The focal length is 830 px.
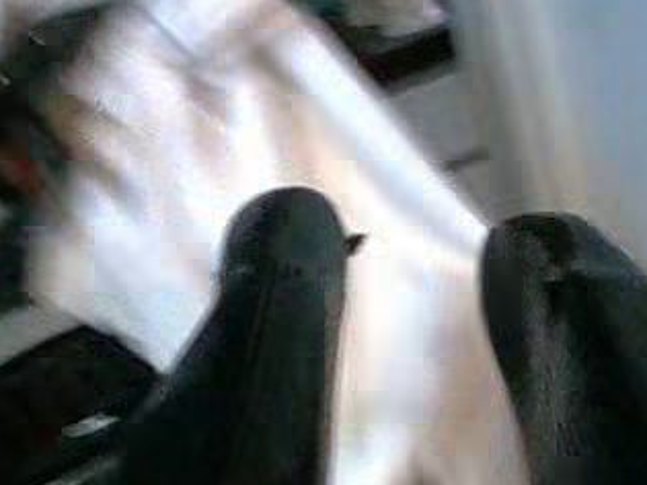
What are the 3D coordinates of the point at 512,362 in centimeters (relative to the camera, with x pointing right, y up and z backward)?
(1.9, -1.2, -8.6)

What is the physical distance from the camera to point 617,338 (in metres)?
0.07

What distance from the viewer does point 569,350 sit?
0.07 m

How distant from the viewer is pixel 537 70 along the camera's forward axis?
1.117 feet

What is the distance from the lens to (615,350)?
6.9cm

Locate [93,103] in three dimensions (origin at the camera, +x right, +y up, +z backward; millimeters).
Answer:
(-91, 55, -330)

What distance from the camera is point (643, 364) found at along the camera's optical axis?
0.222 feet

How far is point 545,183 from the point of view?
36.3 cm

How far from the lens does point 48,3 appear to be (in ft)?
1.06

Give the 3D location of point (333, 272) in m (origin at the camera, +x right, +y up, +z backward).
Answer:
(0.001, -0.003, -0.091)

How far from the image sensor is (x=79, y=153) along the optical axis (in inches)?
13.22

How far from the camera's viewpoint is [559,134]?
1.138 ft
